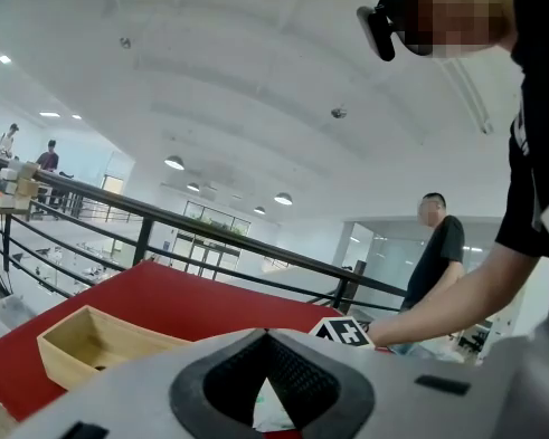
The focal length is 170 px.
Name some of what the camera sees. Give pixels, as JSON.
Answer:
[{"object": "container", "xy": [72, 361]}]

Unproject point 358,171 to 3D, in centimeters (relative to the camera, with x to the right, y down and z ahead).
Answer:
(217.5, -128.4, 418.5)

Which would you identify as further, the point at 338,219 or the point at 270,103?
the point at 338,219

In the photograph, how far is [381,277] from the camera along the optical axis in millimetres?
4327

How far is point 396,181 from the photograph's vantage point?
294.6cm

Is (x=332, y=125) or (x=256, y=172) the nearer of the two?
(x=332, y=125)

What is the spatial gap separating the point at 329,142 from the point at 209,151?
136.50 inches

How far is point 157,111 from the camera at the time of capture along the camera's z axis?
145.85 inches

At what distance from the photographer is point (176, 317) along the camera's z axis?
38.8 centimetres

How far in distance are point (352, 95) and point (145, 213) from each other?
330.9cm

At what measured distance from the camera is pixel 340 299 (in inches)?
48.20

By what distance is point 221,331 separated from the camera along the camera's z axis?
42.1cm

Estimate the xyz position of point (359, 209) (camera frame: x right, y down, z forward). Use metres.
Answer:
(1.961, -0.264, 3.737)

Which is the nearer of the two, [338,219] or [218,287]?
[218,287]

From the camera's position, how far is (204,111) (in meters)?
3.64

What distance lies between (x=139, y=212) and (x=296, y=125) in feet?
12.01

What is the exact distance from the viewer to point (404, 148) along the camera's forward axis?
2966 millimetres

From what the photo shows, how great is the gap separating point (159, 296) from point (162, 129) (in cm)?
573.0
